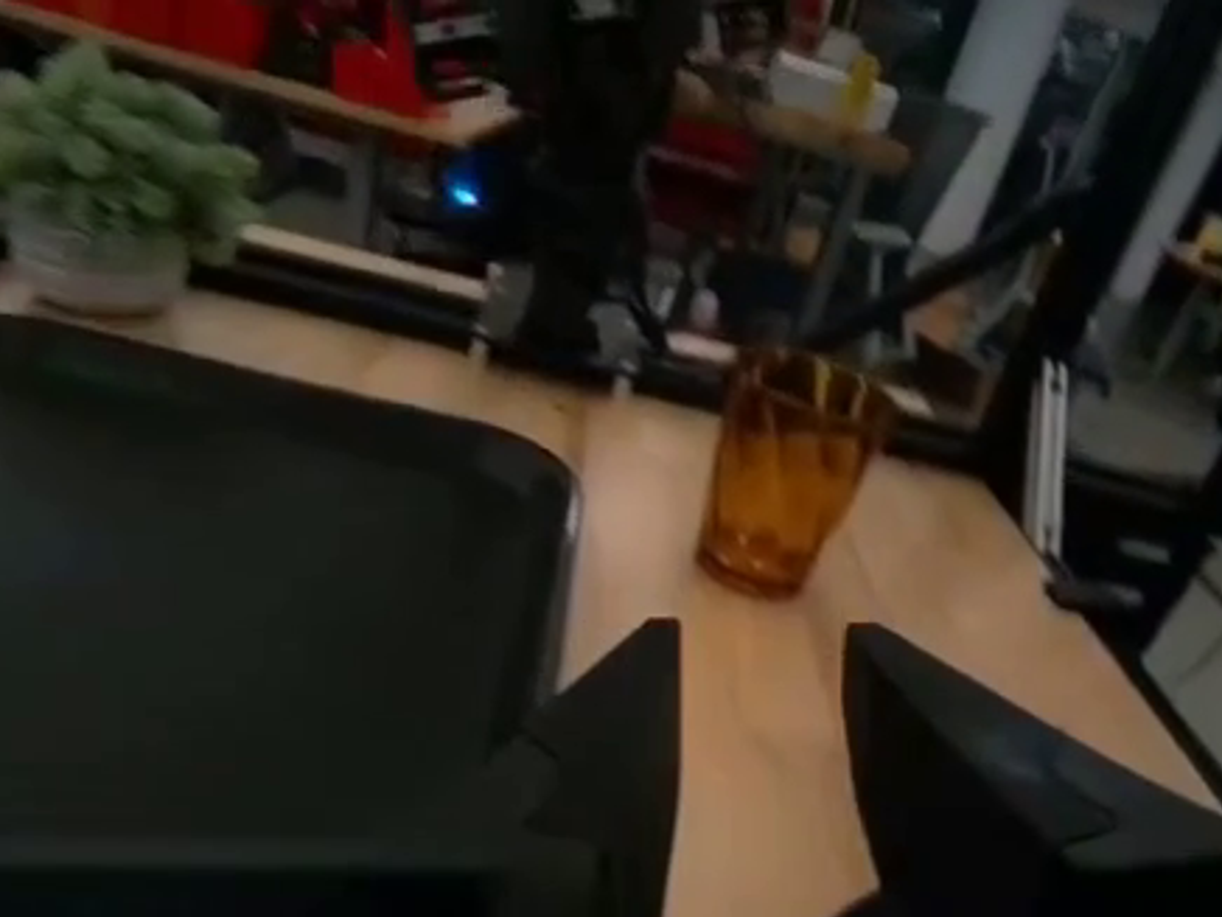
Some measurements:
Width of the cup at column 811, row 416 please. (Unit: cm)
7.4 cm.
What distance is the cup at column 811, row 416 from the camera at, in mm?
433 mm.
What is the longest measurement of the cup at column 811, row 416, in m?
0.132 m.
